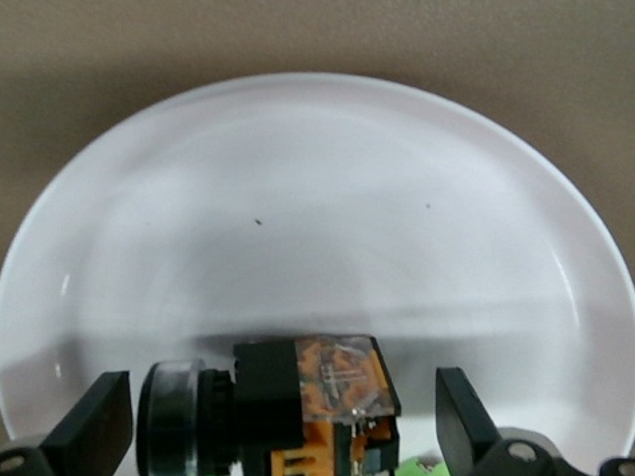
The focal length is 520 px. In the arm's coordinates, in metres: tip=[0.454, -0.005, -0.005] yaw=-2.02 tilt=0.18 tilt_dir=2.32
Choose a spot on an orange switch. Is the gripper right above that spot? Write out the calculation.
Orange switch: at (288, 409)
Going straight down, the gripper lands at: (283, 378)
Gap right in the image: about 0.004 m
Gap up in the image: about 0.012 m (measured in the arm's xy plane; from this camera angle, the point appears below the landing spot)
Image right, in the arm's axes = (cos(yaw), sin(yaw)) = (cos(-2.02), sin(-2.02)) = (-0.434, -0.901)
Image up, in the arm's axes = (-sin(yaw), cos(yaw)) = (0.901, -0.434)
Move = gap right * image right + gap up * image up = 0.004 * (-0.434, -0.901) + 0.012 * (0.901, -0.434) = (0.009, -0.009) m
New position = tip + move = (0.454, -0.005) + (0.009, -0.009) = (0.463, -0.014) m
Distance to move = sqrt(0.009^2 + (-0.009)^2) = 0.013 m
Lined up (within 0.02 m)? 0.013 < 0.02, so yes
